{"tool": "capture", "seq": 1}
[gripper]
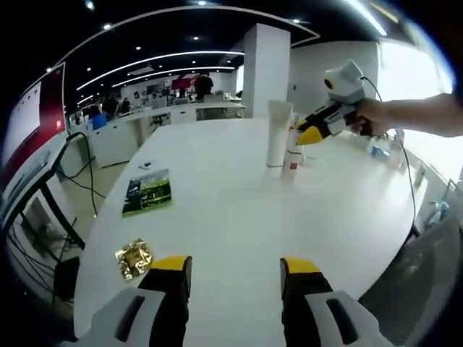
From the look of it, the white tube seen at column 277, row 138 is 12.4 inches from the camera.
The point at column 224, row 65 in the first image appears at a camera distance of 176.9 inches.
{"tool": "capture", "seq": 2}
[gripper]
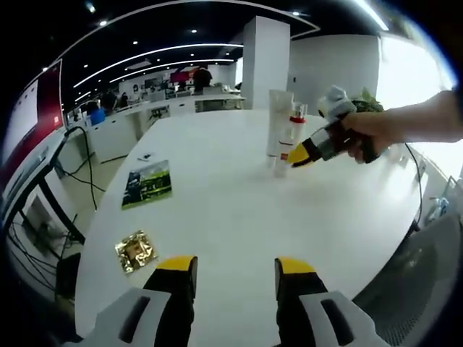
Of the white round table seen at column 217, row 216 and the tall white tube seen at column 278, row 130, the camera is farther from the tall white tube.
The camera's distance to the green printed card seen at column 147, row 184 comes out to 12.2 inches.
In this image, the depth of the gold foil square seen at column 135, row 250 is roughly 7.2 inches.
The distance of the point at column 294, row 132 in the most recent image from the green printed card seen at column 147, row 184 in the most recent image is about 14.2 inches.
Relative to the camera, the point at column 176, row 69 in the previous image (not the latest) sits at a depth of 160.8 inches.
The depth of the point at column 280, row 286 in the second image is 3.0 inches.
